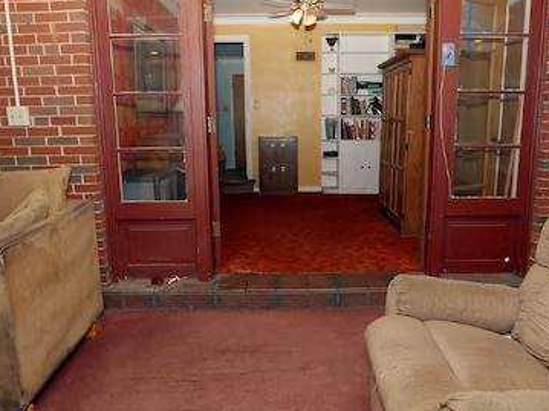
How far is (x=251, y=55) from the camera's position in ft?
22.2

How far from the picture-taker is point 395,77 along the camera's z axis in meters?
4.96

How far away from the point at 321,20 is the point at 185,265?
4.38 metres

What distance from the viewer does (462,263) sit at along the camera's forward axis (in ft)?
11.2

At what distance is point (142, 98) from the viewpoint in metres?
3.36

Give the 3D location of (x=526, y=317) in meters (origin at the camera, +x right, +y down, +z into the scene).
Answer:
(1.00, 0.44, 1.84)

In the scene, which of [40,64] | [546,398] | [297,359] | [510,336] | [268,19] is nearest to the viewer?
[546,398]

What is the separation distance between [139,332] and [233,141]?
601 centimetres

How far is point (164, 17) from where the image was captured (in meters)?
3.25

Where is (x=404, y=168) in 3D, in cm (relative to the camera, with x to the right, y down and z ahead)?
(127, -36, 458)

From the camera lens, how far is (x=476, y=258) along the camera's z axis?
341 centimetres

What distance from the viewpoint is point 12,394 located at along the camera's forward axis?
195 centimetres

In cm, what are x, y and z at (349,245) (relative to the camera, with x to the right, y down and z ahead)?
(68, 36, 428)

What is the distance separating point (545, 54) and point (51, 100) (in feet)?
10.8

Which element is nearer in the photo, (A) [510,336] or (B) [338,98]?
(A) [510,336]

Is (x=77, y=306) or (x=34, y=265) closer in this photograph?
(x=34, y=265)

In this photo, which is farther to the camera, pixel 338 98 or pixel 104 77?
pixel 338 98

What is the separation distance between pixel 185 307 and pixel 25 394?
4.35ft

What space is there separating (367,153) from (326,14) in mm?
1976

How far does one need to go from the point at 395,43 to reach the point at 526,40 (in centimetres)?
355

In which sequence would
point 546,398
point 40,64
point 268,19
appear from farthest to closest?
point 268,19 → point 40,64 → point 546,398

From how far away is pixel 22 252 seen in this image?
1.99 meters

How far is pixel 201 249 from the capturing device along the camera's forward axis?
3.43 metres
